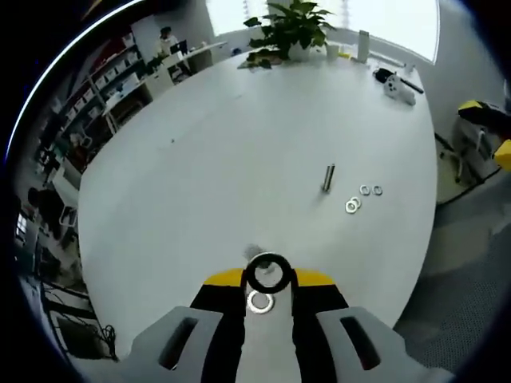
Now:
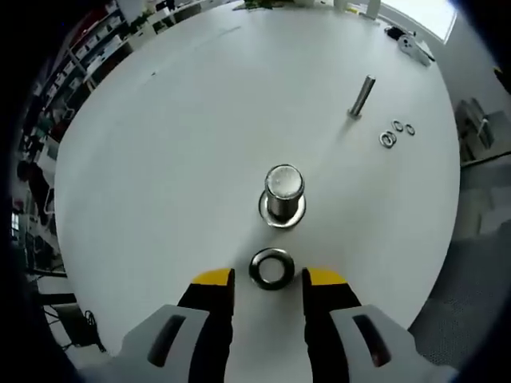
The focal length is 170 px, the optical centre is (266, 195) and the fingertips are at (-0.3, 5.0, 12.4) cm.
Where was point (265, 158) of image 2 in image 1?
[253, 229]
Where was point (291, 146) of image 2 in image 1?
[274, 221]
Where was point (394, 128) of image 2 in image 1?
[361, 194]
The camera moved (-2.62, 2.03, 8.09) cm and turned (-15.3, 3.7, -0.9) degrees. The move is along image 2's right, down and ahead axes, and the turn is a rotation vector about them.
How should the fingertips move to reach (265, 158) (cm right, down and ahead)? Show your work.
In image 1: (253, 229)
Lens distortion: too large to triangulate
Depth by eye: about 15.3 cm
Right of the camera = (x - centre x) * depth / focal length = (265 - 266) * 15.3 / 170 = -0.1 cm
Down from the camera = (y - centre y) * depth / focal length = (158 - 195) * 15.3 / 170 = -3.3 cm
Offset = (right, down, depth) - fingertips = (-0.1, -3.3, 15.3) - (-0.3, 5.0, 12.4) = (0.2, -8.3, 2.9) cm
Between the fingers? no
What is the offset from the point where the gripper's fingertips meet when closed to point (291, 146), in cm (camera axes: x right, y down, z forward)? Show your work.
In image 1: (274, 221)
Lens distortion: too large to triangulate
Depth by eye: about 15.5 cm
Right of the camera: about 2.4 cm
Down from the camera: about -4.6 cm
Offset = (right, down, depth) - fingertips = (2.4, -4.6, 15.5) - (-0.3, 5.0, 12.4) = (2.7, -9.6, 3.1) cm
Between the fingers? no
